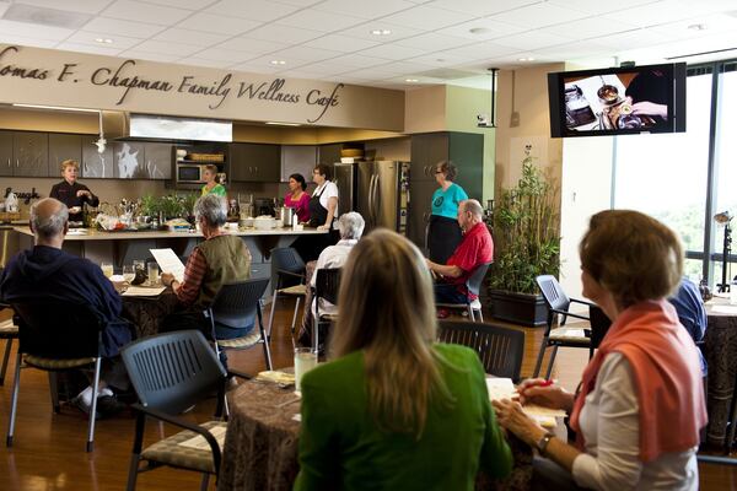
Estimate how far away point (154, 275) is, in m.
4.773
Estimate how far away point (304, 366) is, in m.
2.424
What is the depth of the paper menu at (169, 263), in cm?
479.7
